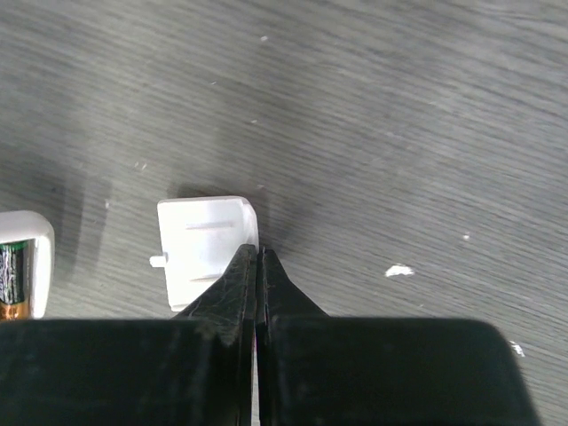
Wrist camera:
Q: What's the range from the camera to pixel (544, 155)? In centimetres, please. Tell me briefly.
A: The camera is 12.9 cm from pixel (544, 155).
Q: what is distance of pixel (557, 75) to the camera
In centimetres, please. Tell me briefly.
A: The depth is 11.8 cm.
Q: Tell me the distance from the viewpoint to the flat battery cover at (196, 236). In centimetres, please. Tell me briefly.
A: 14.4 cm from the camera.
Q: How far off is pixel (368, 294) from whoever took this picture? In centimetres, please. Tell me briefly.
A: I'd say 15.7 cm.
Q: Give the depth of pixel (115, 304) relative to the camera. In centimetres, please. Tell me briefly.
A: Looks like 17.0 cm.
Q: Say how far pixel (250, 170) is from the flat battery cover at (196, 236). In centimetres, please. Tell me briefly.
A: It's about 3.2 cm.
Q: Guess how far pixel (544, 121) is from the lens. In centimetres, please. Tell me briefly.
A: That's 12.4 cm.
Q: Give me the direct distance from pixel (368, 294) to pixel (557, 75). In centimetres, please. Tell me briefly.
A: That's roughly 9.6 cm.
